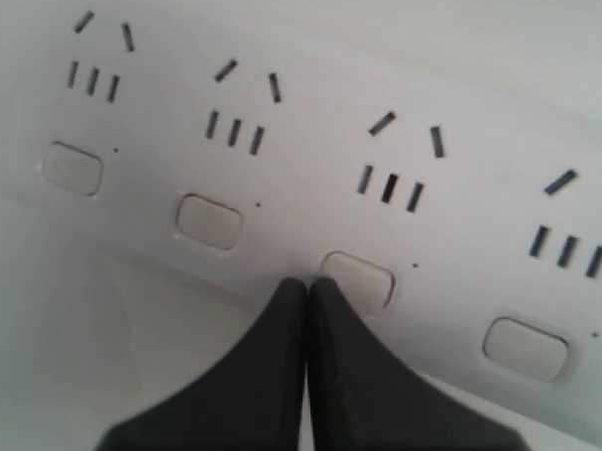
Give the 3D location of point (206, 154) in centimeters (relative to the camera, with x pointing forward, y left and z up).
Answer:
(12.9, 2.5, 1.9)

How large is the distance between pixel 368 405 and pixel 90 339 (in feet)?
0.410

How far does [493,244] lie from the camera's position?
0.117 meters

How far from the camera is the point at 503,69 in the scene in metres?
0.128

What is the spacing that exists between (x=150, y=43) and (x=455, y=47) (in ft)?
0.266

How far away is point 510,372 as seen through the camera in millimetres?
122

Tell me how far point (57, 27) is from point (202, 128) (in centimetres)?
5.0

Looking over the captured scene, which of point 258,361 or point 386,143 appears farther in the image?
point 386,143

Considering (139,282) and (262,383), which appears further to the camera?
(139,282)

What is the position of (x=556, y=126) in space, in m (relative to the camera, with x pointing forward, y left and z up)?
(0.112, -0.059, 0.023)

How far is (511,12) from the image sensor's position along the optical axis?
12.5 cm

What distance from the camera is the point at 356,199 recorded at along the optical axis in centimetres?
12.2

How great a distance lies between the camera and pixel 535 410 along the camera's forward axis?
123 millimetres

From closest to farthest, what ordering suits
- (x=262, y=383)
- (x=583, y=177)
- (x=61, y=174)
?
(x=262, y=383)
(x=583, y=177)
(x=61, y=174)

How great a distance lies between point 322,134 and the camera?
122mm

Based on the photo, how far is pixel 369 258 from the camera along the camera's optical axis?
12.4cm

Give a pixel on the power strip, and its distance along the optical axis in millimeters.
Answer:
(312, 155), 123 millimeters

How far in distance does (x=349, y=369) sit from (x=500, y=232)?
0.060m
